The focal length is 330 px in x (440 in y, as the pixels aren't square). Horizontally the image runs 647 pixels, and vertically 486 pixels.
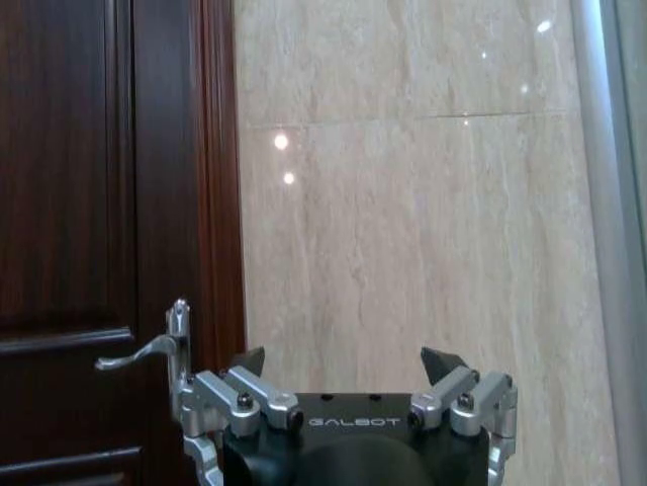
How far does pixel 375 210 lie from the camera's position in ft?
1.456

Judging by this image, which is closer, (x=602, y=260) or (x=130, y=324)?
(x=602, y=260)

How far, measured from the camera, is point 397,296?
1.435 ft

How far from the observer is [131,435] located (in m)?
0.497

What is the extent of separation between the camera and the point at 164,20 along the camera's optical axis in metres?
0.526

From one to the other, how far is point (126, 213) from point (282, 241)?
0.891ft

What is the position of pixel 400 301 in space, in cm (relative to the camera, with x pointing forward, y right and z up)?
(43.7, 10.0, -5.5)

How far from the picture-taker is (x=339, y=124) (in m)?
0.449

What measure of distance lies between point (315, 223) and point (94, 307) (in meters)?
0.363

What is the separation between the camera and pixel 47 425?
489 millimetres

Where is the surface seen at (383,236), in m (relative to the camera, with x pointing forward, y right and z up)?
(0.442, 0.078, 0.010)

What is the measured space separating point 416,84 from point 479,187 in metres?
0.139

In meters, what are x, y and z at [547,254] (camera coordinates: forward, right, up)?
(0.449, 0.306, -0.009)

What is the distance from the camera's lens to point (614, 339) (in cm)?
42.4

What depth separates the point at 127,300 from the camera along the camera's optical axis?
0.509 m

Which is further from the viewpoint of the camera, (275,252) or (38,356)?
(38,356)

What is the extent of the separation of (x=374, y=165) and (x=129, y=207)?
38.4 centimetres

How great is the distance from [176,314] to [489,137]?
500 mm

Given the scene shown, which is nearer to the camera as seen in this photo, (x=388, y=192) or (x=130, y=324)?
(x=388, y=192)

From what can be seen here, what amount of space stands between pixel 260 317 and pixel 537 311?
373mm

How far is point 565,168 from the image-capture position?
45.8 cm
